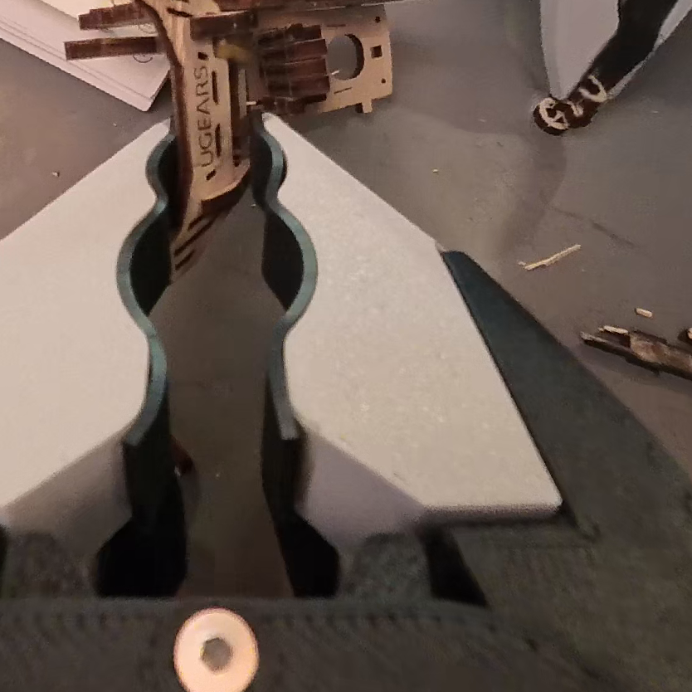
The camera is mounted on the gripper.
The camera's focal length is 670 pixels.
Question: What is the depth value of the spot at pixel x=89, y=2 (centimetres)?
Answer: Roughly 15.7 centimetres.

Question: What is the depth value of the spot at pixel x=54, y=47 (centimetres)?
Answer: Roughly 15.9 centimetres.

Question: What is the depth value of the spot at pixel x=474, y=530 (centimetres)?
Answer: Roughly 7.1 centimetres.

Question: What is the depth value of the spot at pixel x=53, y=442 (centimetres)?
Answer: Roughly 6.8 centimetres.

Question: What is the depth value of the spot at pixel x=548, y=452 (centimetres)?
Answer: Roughly 7.7 centimetres.

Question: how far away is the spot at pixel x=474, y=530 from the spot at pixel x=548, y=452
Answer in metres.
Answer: roughly 0.012 metres

